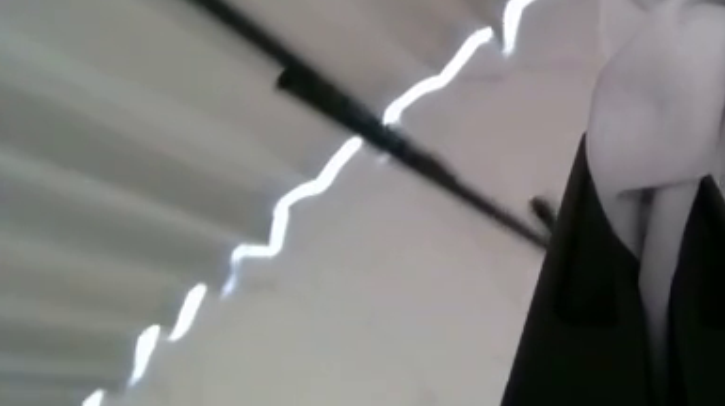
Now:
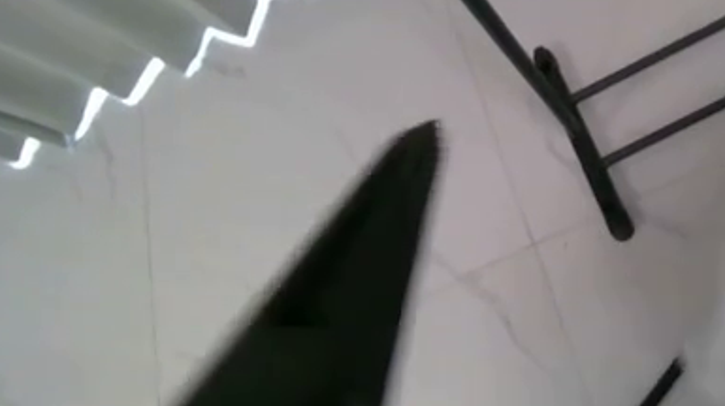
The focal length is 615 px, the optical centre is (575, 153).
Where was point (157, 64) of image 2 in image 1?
[197, 294]
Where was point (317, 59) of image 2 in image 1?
[337, 253]
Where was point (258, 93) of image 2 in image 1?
[290, 297]
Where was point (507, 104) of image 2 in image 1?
[515, 254]
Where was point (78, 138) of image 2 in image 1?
[133, 384]
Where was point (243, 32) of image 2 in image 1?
[268, 245]
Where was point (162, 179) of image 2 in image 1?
[216, 402]
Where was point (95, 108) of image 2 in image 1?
[147, 351]
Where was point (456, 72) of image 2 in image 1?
[464, 235]
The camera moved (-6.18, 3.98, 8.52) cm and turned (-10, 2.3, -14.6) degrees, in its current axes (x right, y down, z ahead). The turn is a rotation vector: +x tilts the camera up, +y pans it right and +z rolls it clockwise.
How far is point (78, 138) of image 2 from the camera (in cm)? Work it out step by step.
Match in image 1: (133, 384)
Lens distortion: too large to triangulate
Estimated depth ≈ 144.9 cm
